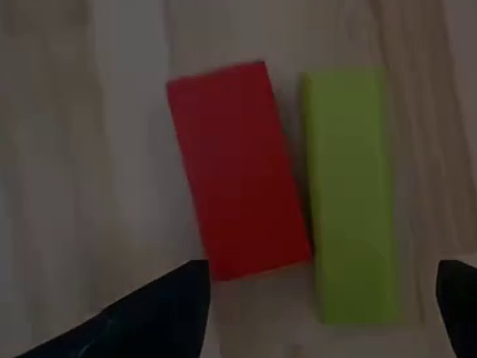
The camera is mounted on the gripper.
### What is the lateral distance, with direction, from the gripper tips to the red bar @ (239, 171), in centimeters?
2.3 cm to the left

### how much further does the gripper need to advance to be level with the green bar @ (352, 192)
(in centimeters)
~2.4 cm

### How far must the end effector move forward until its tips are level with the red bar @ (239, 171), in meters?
~0.018 m

